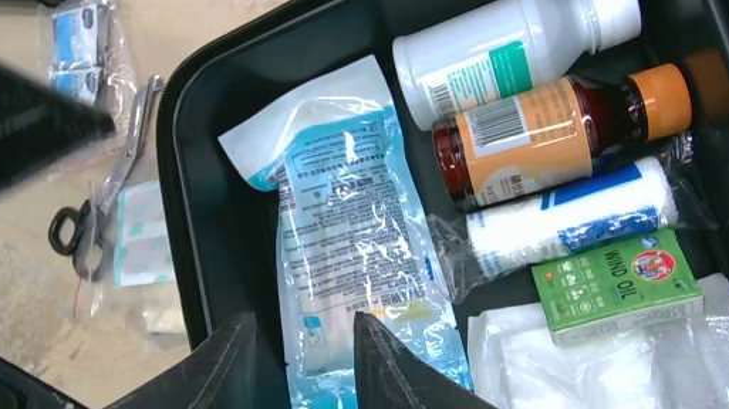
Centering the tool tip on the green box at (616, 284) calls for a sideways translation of 5 in right.
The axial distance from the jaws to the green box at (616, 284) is 2 in.
